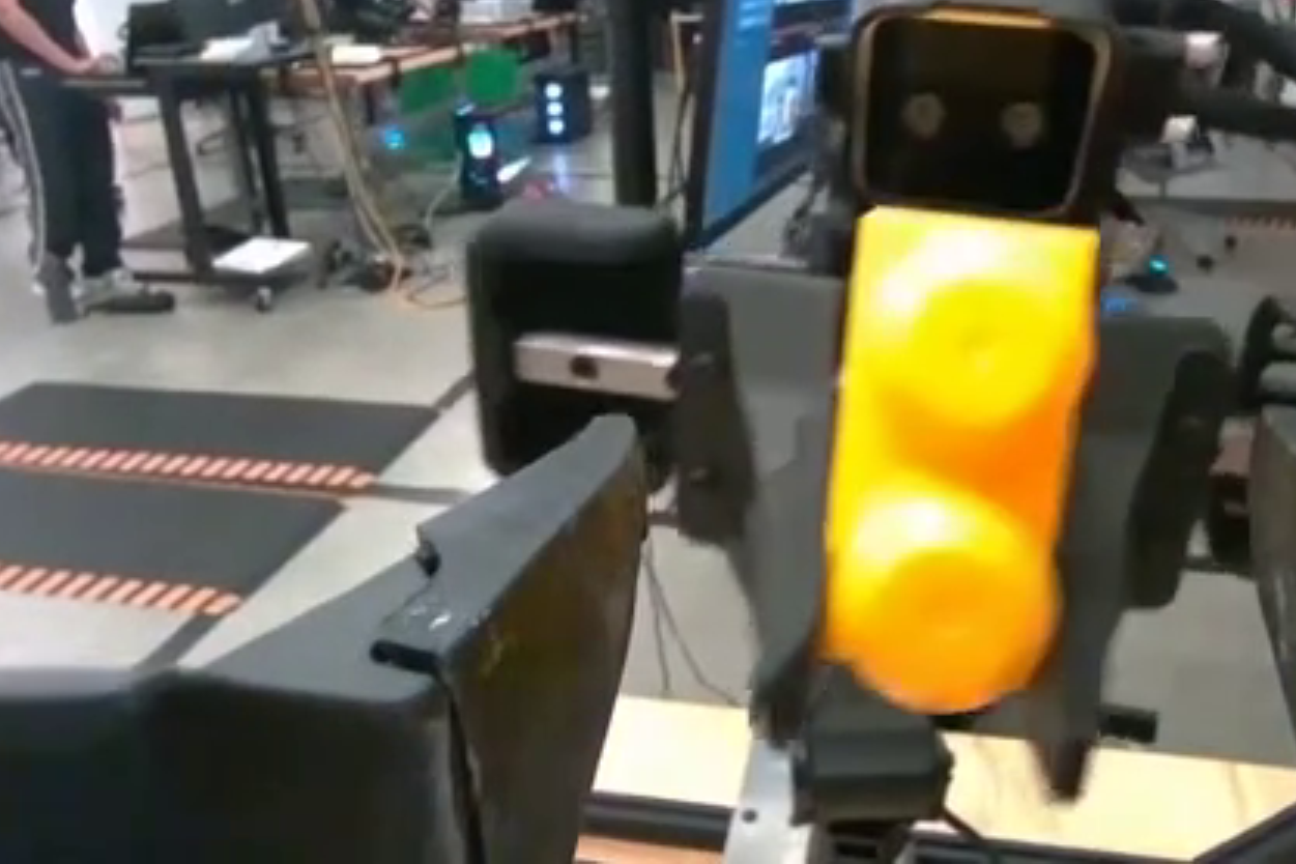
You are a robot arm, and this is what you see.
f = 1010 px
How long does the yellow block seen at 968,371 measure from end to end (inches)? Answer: Best guess, 2.4 inches.
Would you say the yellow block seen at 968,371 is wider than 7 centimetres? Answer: No.
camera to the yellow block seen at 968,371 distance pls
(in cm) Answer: Roughly 12.2 centimetres.
